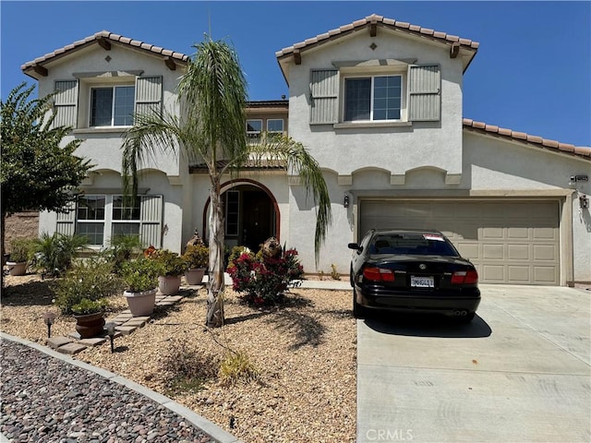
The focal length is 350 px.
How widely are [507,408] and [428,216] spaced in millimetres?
7903

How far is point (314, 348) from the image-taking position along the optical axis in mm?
5035

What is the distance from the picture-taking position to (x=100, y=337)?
5.46m

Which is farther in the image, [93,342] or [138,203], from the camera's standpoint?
[138,203]

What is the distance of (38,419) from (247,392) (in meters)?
1.91

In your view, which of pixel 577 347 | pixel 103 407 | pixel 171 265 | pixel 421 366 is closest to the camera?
pixel 103 407

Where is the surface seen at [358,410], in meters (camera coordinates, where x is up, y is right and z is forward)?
(-1.83, 0.61, 3.42)

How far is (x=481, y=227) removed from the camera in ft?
34.7

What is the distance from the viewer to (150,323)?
632 centimetres

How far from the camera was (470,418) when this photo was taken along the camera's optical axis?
130 inches

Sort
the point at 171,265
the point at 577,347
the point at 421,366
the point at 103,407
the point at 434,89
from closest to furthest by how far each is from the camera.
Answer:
the point at 103,407, the point at 421,366, the point at 577,347, the point at 171,265, the point at 434,89

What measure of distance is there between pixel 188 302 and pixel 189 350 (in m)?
3.02

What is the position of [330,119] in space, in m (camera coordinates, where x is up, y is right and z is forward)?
(3.13, 1.06, 10.82)

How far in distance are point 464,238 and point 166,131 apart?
884 cm

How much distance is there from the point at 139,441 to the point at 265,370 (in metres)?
1.67

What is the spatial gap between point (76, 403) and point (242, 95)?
4632 millimetres

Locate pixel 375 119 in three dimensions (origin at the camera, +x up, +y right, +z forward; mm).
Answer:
(3170, 2481, 10945)

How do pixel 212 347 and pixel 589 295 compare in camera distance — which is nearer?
pixel 212 347

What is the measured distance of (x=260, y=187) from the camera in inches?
464

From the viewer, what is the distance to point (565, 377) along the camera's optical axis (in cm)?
421

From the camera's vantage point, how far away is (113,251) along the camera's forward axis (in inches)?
420

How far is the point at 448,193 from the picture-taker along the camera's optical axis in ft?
34.5

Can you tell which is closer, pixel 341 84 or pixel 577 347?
pixel 577 347
